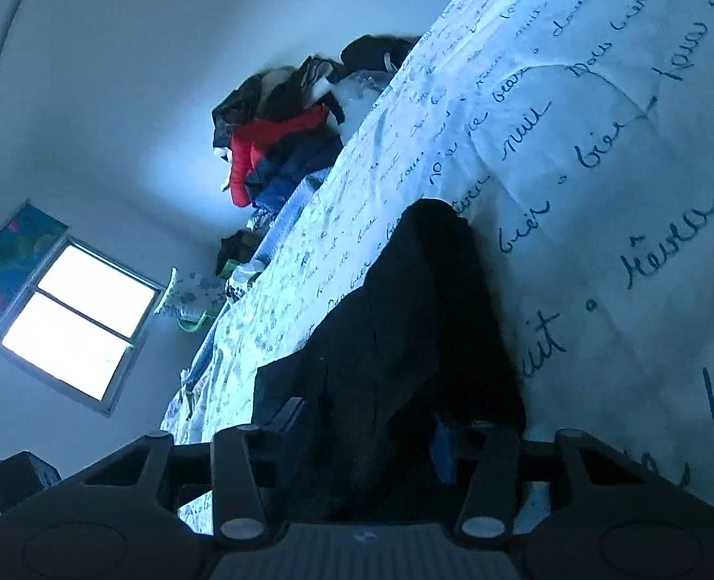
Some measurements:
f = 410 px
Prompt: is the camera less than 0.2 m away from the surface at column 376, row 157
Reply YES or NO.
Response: NO

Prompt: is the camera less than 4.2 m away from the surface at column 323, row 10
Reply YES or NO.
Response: YES

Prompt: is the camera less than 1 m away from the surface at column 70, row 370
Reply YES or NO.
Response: NO

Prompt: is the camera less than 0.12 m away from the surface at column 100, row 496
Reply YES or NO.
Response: YES

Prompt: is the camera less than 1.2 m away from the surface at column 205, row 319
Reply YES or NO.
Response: NO

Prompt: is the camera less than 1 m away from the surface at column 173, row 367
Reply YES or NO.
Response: NO

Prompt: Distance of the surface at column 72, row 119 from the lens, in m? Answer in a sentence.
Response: The depth of the surface at column 72, row 119 is 2.43 m.

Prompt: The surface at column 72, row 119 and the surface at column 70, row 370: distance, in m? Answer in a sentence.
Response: Between the surface at column 72, row 119 and the surface at column 70, row 370, the distance is 1.90 m.

